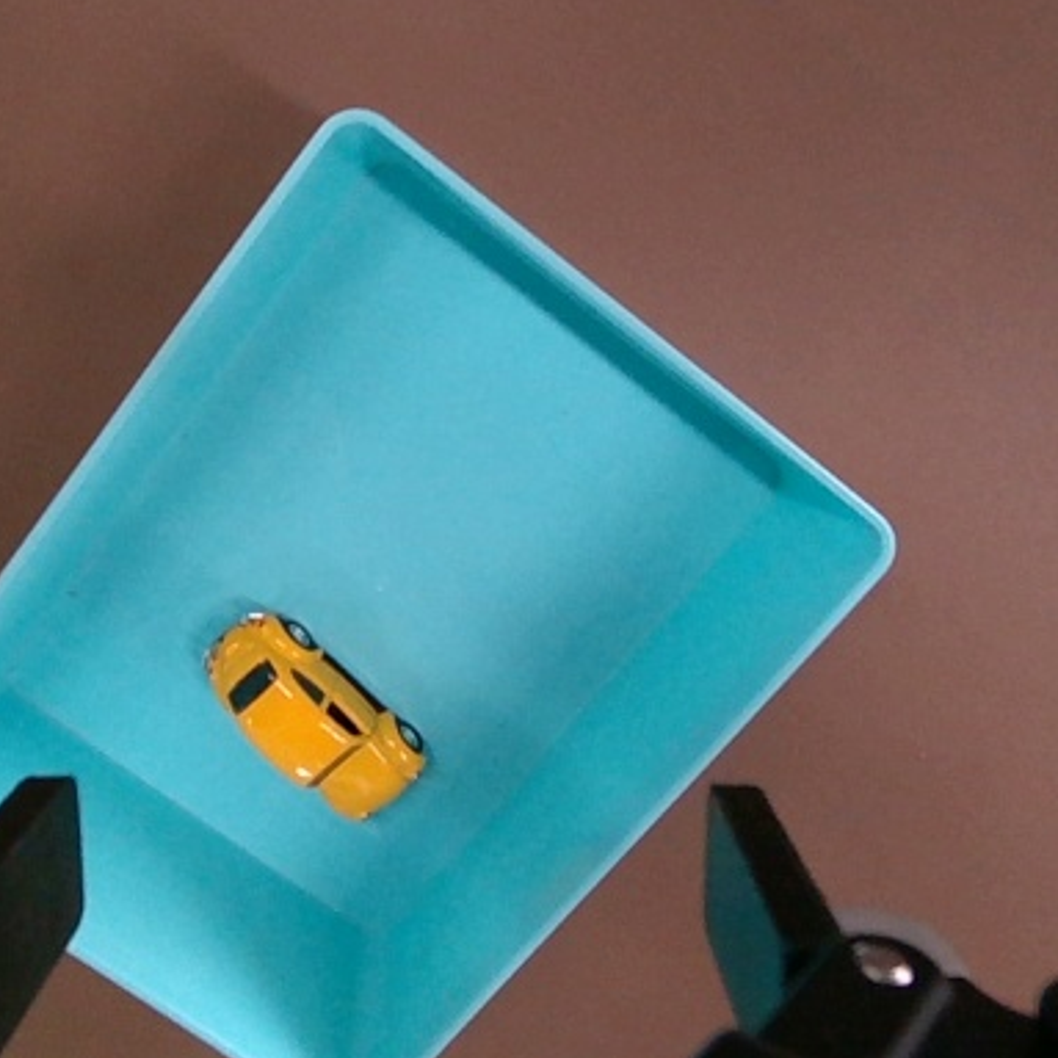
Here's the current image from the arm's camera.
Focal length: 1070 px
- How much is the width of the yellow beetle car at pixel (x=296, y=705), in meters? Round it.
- The physical width of the yellow beetle car at pixel (x=296, y=705) comes out to 0.05 m.
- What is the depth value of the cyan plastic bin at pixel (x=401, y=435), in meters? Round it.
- In this image, the depth of the cyan plastic bin at pixel (x=401, y=435) is roughly 0.46 m.
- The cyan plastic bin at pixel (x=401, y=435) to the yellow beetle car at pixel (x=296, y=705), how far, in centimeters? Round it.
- The cyan plastic bin at pixel (x=401, y=435) and the yellow beetle car at pixel (x=296, y=705) are 12 cm apart.
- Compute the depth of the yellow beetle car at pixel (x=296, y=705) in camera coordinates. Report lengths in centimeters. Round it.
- The yellow beetle car at pixel (x=296, y=705) sits 46 cm from the camera.
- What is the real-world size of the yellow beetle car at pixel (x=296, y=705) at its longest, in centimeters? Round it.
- In real life, the yellow beetle car at pixel (x=296, y=705) is about 11 cm long.
